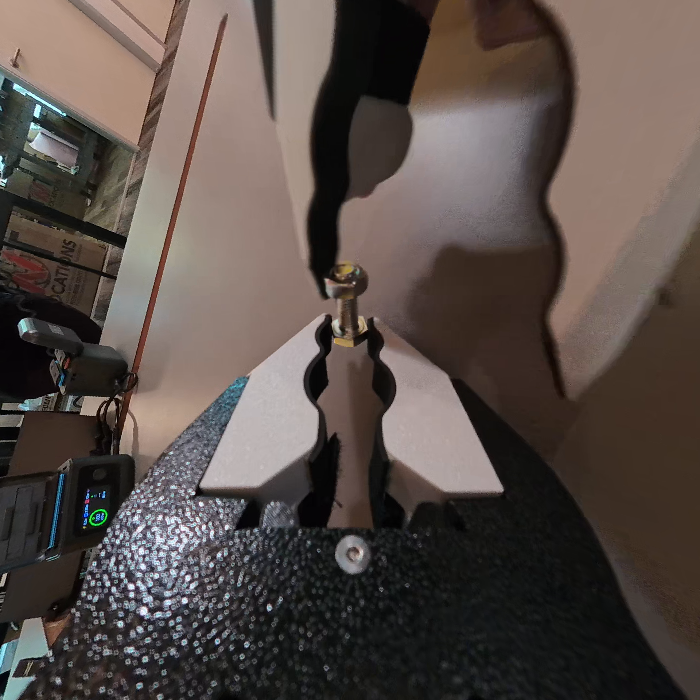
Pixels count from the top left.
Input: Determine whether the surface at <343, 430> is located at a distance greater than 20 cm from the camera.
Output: no
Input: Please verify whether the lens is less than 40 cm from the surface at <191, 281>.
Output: yes
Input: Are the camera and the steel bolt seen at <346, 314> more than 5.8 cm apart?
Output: yes
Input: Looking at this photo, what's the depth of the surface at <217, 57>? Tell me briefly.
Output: Looks like 36.8 cm.
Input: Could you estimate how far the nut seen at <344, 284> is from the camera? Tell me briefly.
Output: About 11.4 cm from the camera.
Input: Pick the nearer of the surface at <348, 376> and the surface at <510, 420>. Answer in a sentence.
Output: The closer one is the surface at <510, 420>.
